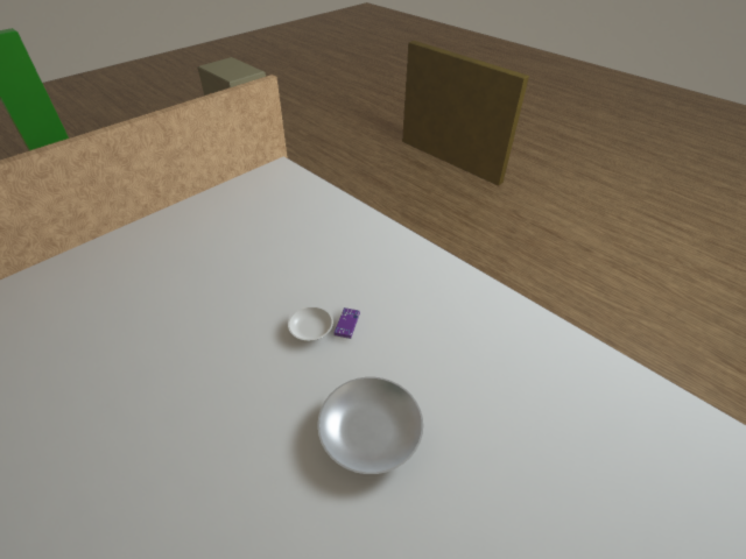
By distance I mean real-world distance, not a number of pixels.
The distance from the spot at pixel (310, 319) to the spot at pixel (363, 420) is 23.5 cm.
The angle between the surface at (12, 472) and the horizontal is 0°.
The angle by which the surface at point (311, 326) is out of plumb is 90°.
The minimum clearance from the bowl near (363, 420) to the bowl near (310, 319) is 11.3 cm.
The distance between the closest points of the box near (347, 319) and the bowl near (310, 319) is 0.8 cm.
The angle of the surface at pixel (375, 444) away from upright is 90°.
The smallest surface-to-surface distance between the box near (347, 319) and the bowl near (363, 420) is 10.6 cm.
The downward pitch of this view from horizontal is 44°.
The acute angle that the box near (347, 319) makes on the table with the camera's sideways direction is 76°.
